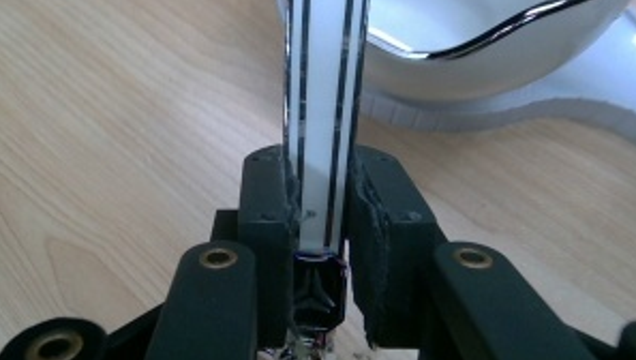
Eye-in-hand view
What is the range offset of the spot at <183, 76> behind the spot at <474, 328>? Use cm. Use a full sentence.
Taking the spot at <474, 328> as the reference, the spot at <183, 76> is farther away by 17.4 cm.

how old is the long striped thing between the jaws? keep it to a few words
Can't tell from the photo

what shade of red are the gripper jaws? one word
Black

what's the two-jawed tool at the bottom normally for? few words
Gripping and holding objects

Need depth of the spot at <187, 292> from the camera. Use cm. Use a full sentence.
The range from the camera to the spot at <187, 292> is 6.3 cm.

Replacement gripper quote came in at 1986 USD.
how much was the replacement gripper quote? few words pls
1986 USD

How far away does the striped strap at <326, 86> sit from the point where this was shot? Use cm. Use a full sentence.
Seen from the camera, the striped strap at <326, 86> lies at a depth of 8.8 cm.

